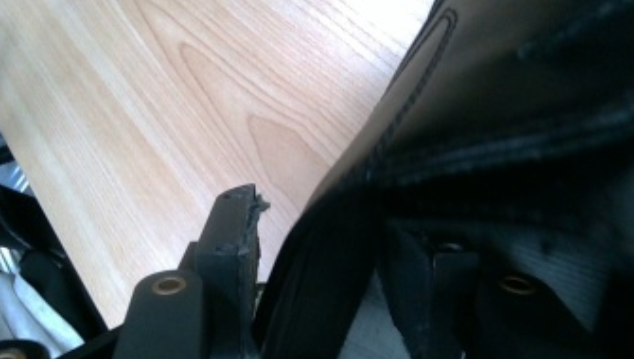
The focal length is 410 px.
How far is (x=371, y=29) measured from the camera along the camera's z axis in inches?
6.72

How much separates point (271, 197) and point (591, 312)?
0.115m

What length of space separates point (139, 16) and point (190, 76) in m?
0.054

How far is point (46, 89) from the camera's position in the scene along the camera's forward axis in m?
0.240

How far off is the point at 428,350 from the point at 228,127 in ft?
0.456

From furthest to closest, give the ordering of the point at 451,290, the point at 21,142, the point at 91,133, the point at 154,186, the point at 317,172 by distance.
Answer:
the point at 21,142 → the point at 91,133 → the point at 154,186 → the point at 317,172 → the point at 451,290

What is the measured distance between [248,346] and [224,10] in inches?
6.70

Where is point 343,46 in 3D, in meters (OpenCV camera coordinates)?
(0.011, -0.055, 0.174)

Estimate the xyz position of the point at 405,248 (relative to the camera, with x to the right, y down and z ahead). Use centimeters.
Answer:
(1.8, 1.4, 8.3)

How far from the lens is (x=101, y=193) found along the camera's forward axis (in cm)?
21.2

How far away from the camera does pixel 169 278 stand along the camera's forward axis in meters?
0.069

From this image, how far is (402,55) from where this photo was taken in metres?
0.165

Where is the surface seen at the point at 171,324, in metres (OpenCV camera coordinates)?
(-0.022, 0.021, 0.059)

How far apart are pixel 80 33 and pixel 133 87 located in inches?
2.38

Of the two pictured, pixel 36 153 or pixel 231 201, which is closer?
pixel 231 201

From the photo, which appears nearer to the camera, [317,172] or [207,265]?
[207,265]

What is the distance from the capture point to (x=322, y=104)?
17.3cm

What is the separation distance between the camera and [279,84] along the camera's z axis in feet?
0.597

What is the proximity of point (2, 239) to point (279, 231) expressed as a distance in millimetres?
323

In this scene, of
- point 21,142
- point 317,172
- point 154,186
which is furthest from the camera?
point 21,142

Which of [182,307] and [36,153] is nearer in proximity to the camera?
[182,307]

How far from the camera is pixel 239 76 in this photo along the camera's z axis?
0.625 feet

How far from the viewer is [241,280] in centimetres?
7.2
